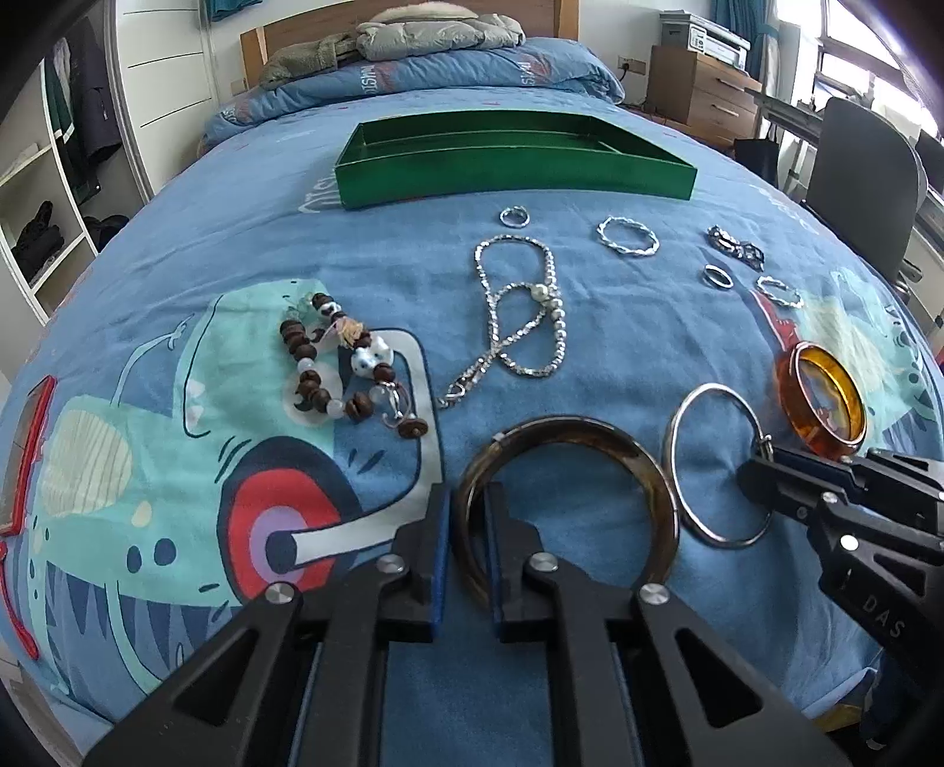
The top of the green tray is 0.037 m above the bed.
